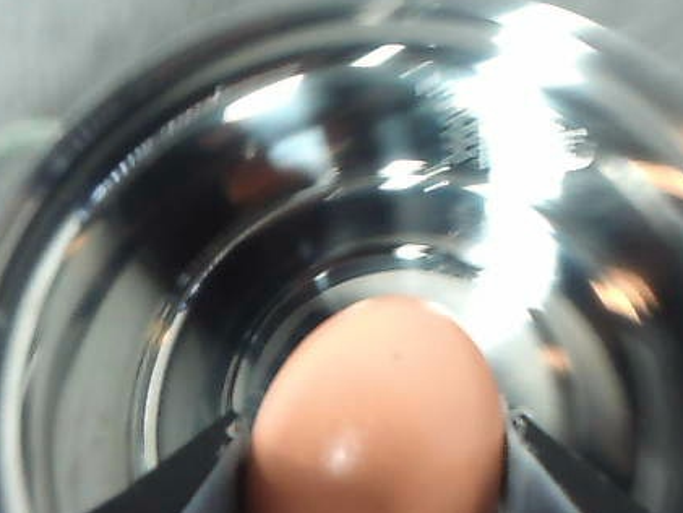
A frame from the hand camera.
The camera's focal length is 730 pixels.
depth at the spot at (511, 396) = 28.1 centimeters.
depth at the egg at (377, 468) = 10.3 centimeters.
